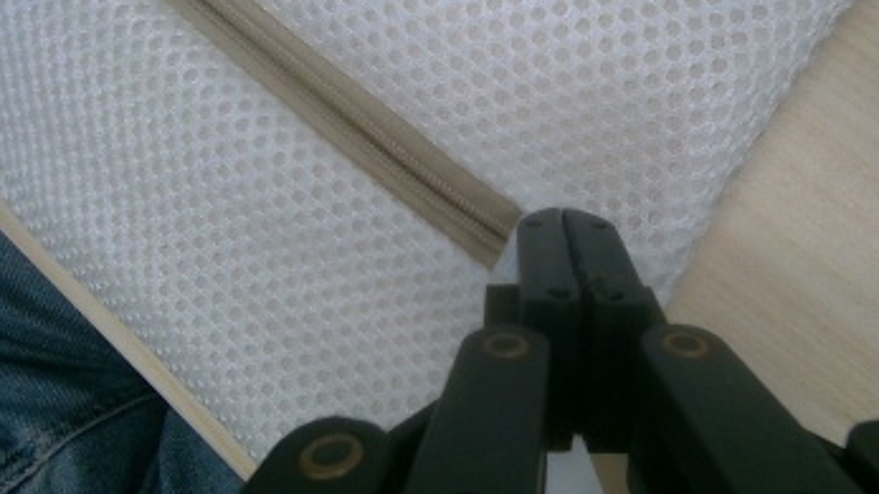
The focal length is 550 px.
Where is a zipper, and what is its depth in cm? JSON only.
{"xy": [454, 201], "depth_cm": 10.0}
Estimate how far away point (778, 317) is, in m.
0.106
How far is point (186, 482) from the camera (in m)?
0.197
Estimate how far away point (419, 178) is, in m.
0.101
